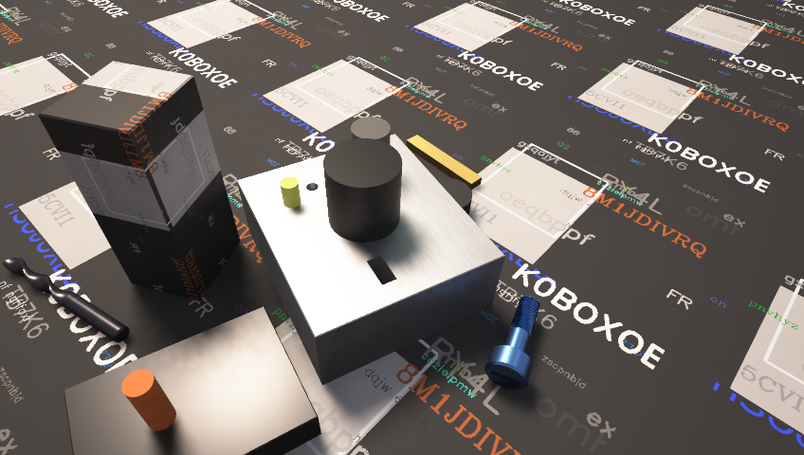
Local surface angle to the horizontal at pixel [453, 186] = 0 degrees
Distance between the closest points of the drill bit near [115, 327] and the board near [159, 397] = 28 mm
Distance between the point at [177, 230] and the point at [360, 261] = 96 mm
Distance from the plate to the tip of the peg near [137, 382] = 33 mm
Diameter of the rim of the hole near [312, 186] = 7 mm
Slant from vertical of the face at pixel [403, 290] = 90 degrees
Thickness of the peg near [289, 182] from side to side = 10 mm
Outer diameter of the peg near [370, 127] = 23 mm
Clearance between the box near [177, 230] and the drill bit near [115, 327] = 23 mm
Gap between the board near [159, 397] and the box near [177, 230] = 36 mm
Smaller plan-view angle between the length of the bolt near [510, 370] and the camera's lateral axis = 66 degrees
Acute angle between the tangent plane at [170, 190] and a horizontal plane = 90 degrees
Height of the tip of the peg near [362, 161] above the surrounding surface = 39 mm
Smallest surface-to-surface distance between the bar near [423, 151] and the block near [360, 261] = 39 mm
